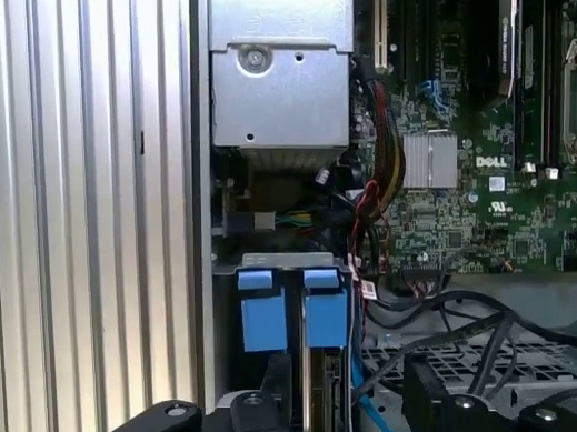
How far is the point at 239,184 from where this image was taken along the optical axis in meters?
0.242

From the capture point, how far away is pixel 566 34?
0.354 metres

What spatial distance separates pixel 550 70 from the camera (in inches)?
13.68

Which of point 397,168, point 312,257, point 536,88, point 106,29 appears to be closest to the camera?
point 312,257

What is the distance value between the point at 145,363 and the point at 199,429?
0.278 m

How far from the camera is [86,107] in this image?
1.184ft

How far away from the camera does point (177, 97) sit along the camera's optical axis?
1.198 ft

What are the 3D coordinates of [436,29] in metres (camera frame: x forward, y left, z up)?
(0.349, -0.118, 0.149)

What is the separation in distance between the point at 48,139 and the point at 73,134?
2.0 centimetres

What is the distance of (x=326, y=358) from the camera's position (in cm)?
21.9

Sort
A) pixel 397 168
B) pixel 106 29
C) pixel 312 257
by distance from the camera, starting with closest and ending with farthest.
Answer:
pixel 312 257
pixel 397 168
pixel 106 29

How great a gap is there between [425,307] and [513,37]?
20.4 centimetres

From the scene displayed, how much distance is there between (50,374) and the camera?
35.6cm

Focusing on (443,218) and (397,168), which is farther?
(443,218)

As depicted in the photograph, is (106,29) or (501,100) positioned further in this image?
(106,29)

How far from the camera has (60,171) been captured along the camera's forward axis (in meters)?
0.359

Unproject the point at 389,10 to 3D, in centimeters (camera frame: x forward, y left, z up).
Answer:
(34.4, -7.9, 16.0)

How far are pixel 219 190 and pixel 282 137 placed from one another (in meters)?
0.048

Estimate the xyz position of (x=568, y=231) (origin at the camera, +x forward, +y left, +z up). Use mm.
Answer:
(358, -237, -13)

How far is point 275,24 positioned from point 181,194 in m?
0.194

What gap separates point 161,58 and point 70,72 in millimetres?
72

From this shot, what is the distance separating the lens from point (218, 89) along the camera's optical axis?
0.664ft

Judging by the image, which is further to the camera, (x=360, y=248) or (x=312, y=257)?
(x=360, y=248)
